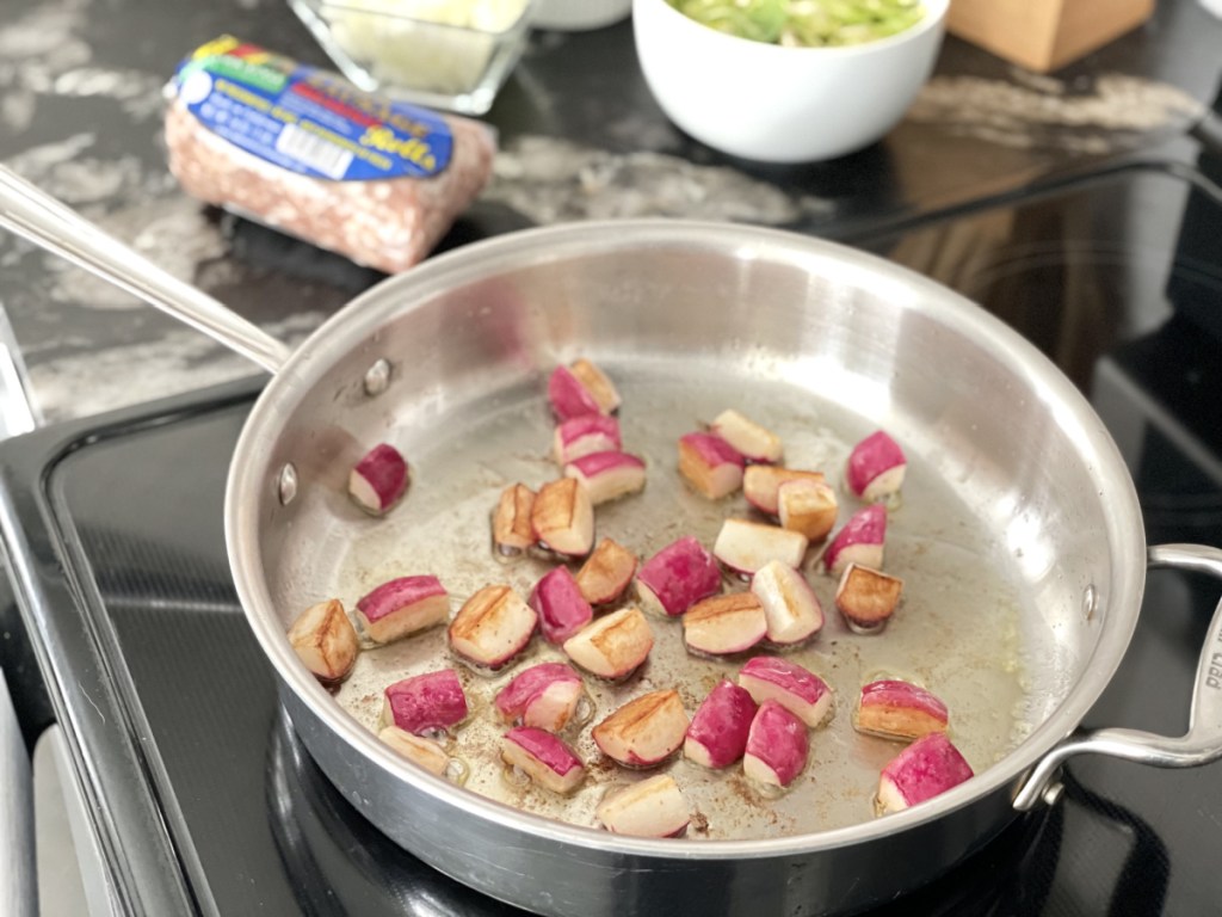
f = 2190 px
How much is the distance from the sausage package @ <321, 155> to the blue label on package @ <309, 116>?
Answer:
approximately 2.2 centimetres
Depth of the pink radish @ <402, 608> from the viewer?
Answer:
approximately 69.7 centimetres
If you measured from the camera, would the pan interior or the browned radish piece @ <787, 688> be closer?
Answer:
the browned radish piece
